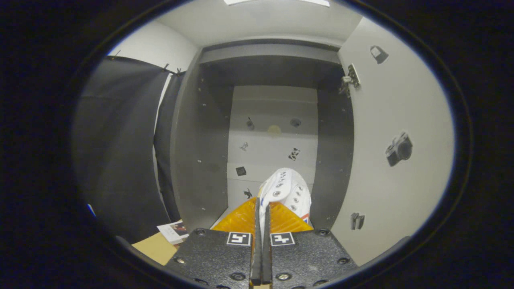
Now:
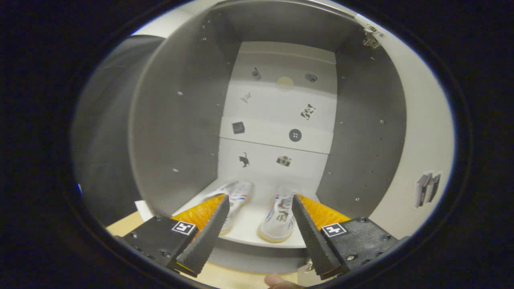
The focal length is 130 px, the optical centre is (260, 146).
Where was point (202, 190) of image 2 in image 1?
[219, 218]
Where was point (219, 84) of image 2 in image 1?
[221, 136]
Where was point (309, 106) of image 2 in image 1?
[294, 149]
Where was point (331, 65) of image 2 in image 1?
[313, 105]
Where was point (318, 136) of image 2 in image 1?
[303, 172]
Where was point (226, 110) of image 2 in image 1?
[229, 157]
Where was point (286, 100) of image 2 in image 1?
[276, 147]
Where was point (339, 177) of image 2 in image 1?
[319, 203]
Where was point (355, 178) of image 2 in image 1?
[328, 206]
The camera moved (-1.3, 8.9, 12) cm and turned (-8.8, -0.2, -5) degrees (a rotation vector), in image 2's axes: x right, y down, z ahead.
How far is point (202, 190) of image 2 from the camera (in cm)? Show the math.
Match in image 1: (219, 218)
Lens distortion: too large to triangulate
Depth by eye ~ 31.9 cm
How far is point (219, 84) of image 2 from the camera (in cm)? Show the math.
Match in image 1: (221, 136)
Lens distortion: too large to triangulate
Depth by eye ~ 31.0 cm
